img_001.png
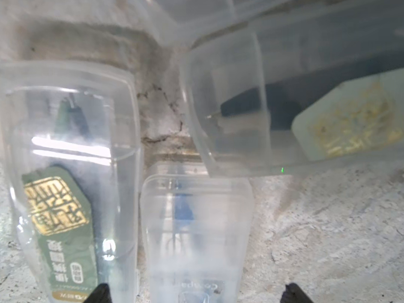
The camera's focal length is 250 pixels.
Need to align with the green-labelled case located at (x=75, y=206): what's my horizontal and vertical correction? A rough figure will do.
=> Left by 44 mm and up by 30 mm.
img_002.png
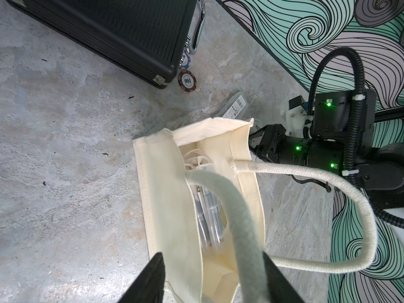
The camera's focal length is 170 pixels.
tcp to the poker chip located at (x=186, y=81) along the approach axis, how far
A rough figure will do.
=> 321 mm.
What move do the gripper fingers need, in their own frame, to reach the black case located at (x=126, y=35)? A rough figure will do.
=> Left by 116 mm, up by 122 mm and forward by 224 mm.
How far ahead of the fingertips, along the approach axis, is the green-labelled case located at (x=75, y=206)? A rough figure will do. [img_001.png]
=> 13 mm.
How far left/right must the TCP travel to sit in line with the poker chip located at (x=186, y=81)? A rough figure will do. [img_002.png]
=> Left by 47 mm.
